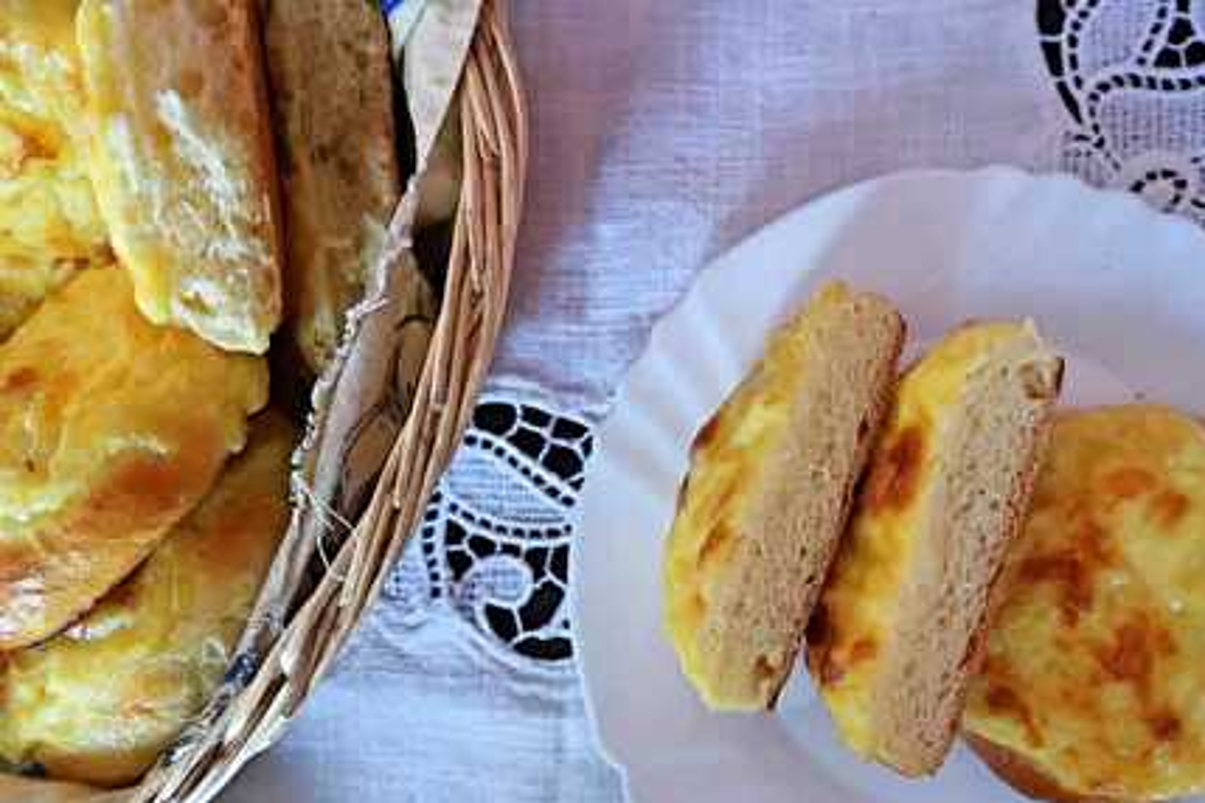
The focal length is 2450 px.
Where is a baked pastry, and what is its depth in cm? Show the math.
Location: (933, 543)
Edges: (860, 756), (1001, 324)
Apparent span = sqrt((1001 - 860)^2 + (756 - 324)^2) = 454 px
Actual span: about 11.2 cm
Depth = focal length * actual span / apparent span = 2450 * 11.2 / 454 = 60.4 cm
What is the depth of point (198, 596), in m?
0.611
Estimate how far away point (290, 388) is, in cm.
62.6
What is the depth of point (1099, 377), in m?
0.637
